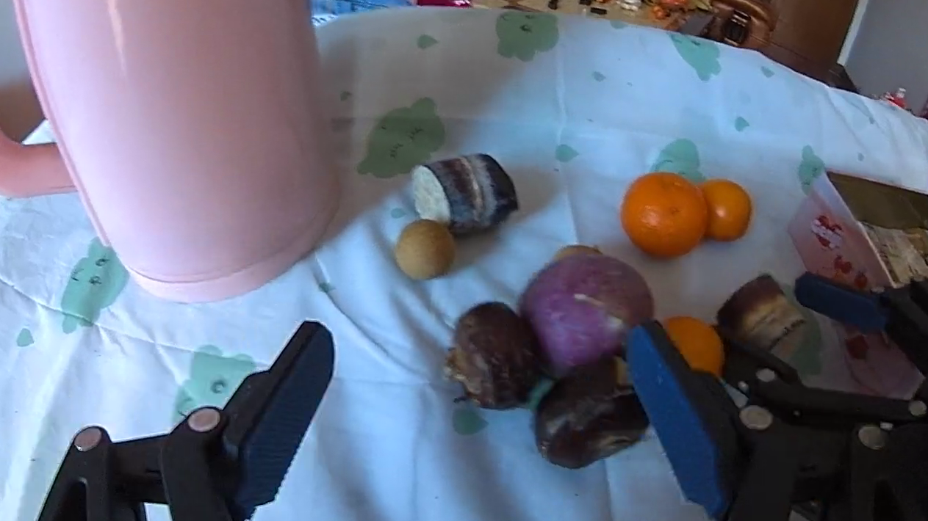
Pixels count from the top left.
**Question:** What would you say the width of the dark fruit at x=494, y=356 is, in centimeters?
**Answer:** 3.7 centimeters

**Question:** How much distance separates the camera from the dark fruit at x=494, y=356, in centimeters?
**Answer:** 15.6 centimeters

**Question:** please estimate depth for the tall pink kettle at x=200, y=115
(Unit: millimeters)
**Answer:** 140 millimeters

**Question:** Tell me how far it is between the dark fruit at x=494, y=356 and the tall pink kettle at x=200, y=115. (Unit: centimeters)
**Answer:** 14.0 centimeters

